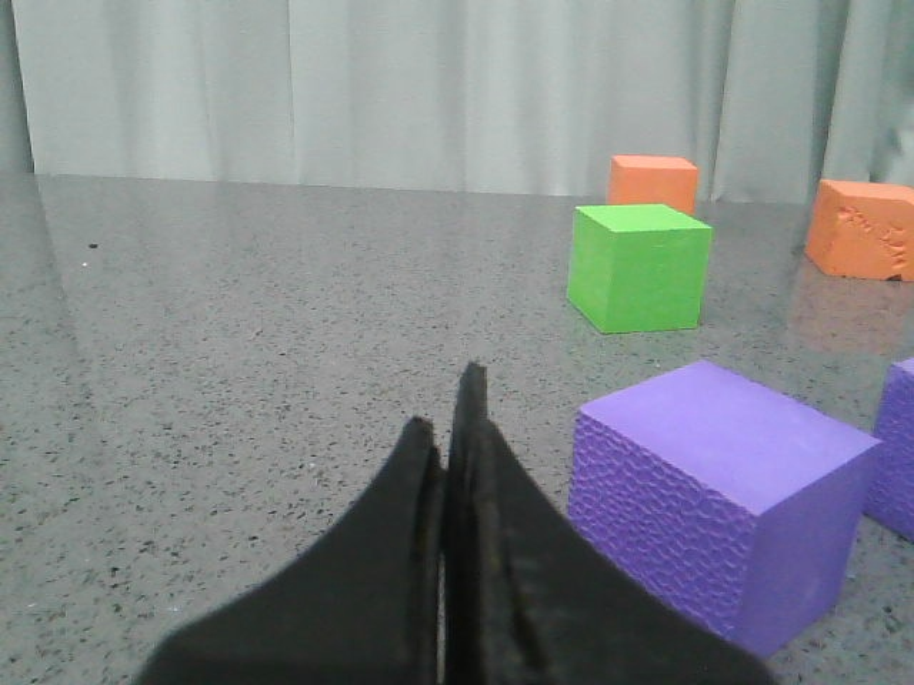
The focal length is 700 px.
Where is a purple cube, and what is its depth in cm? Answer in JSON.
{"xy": [714, 494], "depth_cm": 17.2}
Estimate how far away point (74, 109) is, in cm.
75.1
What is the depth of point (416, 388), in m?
0.34
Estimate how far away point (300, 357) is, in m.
0.37
